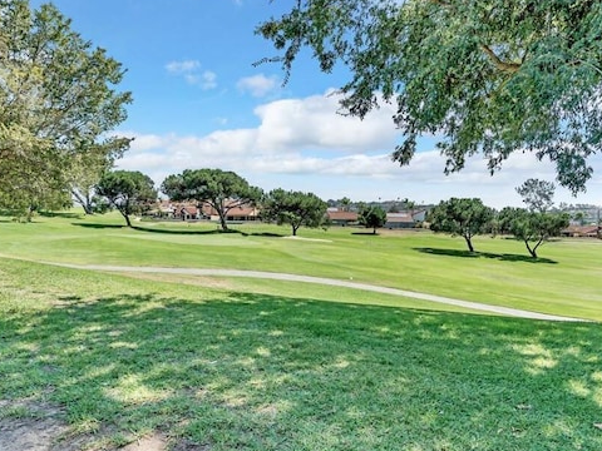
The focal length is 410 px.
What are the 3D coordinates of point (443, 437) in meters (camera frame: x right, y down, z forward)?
(0.98, 1.47, 2.78)

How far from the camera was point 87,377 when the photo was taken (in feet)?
12.2

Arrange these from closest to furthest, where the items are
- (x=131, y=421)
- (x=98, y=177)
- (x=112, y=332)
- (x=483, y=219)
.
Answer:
(x=131, y=421), (x=112, y=332), (x=98, y=177), (x=483, y=219)

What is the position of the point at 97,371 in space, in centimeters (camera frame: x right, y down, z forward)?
(-194, 140, 386)

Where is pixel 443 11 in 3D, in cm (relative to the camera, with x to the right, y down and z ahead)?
(211, -316, 613)

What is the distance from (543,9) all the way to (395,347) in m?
4.41

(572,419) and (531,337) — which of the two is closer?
(572,419)

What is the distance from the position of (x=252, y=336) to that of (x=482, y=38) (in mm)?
4696

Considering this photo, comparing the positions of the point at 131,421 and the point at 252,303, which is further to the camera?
the point at 252,303

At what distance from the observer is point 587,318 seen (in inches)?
548

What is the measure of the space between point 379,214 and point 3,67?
2289 inches

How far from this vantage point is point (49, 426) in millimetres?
2867

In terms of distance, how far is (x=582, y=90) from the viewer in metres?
4.30

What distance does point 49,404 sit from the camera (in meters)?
3.19

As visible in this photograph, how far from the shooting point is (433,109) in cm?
583

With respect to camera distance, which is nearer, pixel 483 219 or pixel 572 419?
pixel 572 419

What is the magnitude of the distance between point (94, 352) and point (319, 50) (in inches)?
262

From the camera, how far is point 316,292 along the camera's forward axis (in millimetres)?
14703

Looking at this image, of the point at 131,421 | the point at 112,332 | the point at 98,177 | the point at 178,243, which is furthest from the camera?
the point at 178,243

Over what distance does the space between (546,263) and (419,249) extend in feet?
41.1

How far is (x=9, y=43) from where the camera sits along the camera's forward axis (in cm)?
1434

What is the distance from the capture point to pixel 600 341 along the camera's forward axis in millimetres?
5537

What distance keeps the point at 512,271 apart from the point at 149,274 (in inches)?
1122
